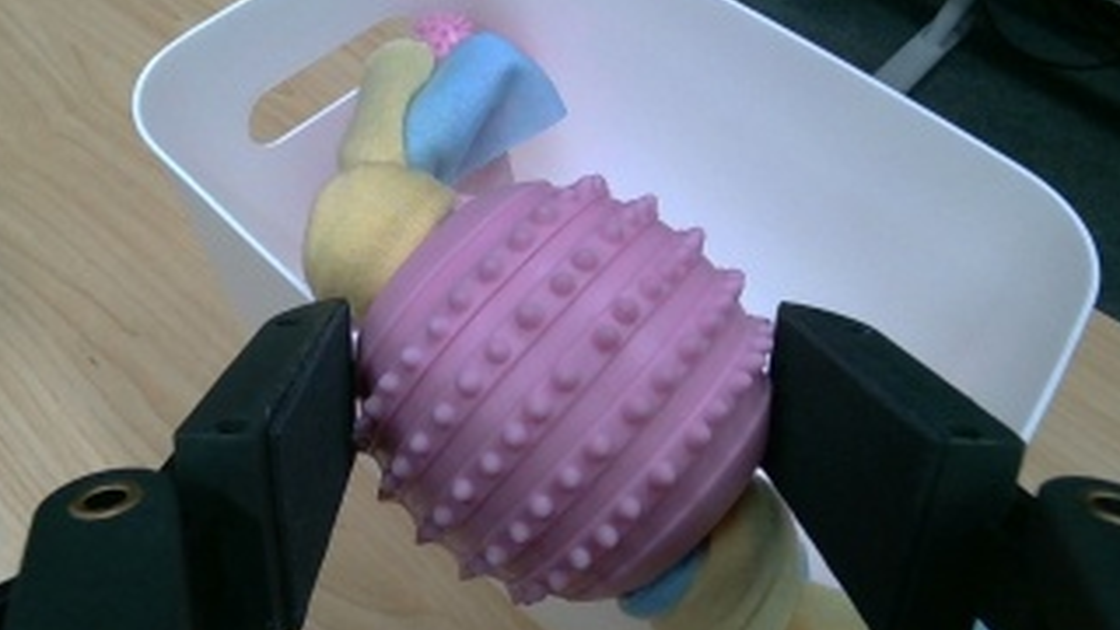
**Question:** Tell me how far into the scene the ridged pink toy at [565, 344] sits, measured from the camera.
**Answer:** 8.9 cm

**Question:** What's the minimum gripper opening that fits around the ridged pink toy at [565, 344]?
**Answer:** 5.0 cm

